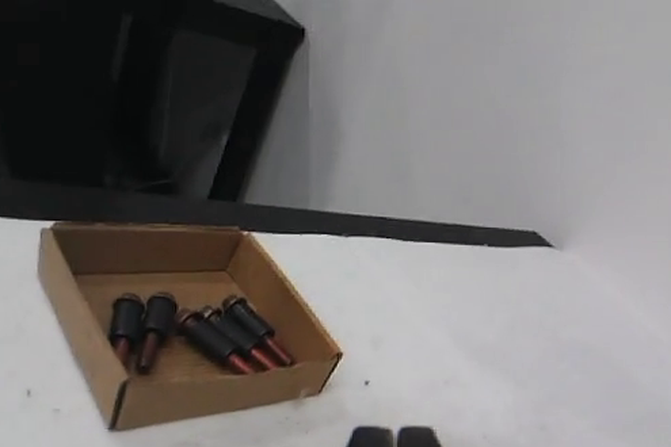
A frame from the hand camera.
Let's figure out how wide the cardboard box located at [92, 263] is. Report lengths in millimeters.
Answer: ~158 mm
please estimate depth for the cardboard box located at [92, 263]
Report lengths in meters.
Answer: ~0.483 m
